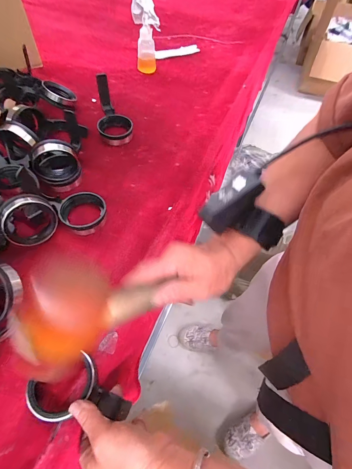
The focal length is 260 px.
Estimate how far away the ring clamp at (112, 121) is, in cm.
53.1
